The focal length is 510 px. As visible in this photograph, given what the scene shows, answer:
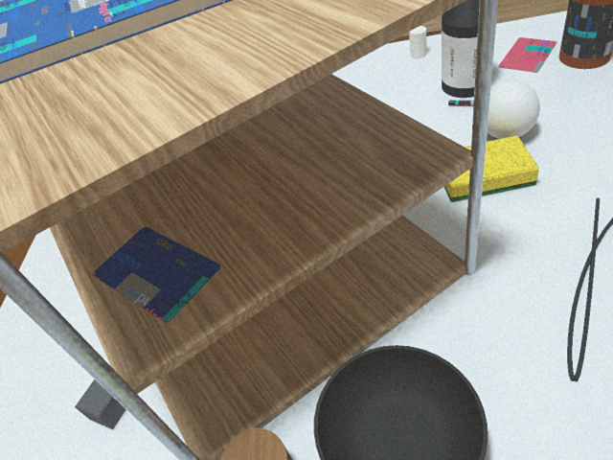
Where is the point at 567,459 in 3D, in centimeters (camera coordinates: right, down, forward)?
(18.6, 16.3, 35.9)

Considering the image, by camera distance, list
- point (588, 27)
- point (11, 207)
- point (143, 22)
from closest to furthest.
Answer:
point (11, 207) < point (143, 22) < point (588, 27)

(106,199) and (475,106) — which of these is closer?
(475,106)

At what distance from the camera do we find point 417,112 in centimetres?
67.2

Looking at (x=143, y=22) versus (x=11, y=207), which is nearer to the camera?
(x=11, y=207)

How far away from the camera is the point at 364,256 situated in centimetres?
50.8

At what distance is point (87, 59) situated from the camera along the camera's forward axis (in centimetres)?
30.7

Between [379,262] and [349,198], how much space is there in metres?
0.14

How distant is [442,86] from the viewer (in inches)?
27.15

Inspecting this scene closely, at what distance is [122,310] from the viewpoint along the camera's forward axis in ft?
1.12

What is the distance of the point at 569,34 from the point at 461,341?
1.508 feet

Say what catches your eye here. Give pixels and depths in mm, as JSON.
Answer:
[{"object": "block", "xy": [100, 406], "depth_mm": 427}, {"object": "card", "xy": [528, 55], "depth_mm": 713}]

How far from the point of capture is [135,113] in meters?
0.25

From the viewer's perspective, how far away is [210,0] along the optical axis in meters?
0.32

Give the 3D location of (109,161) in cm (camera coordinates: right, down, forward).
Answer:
(-8.8, -3.1, 22.7)

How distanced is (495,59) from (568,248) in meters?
0.36

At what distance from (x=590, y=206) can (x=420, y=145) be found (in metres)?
0.23

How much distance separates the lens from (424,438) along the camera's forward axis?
0.38 metres
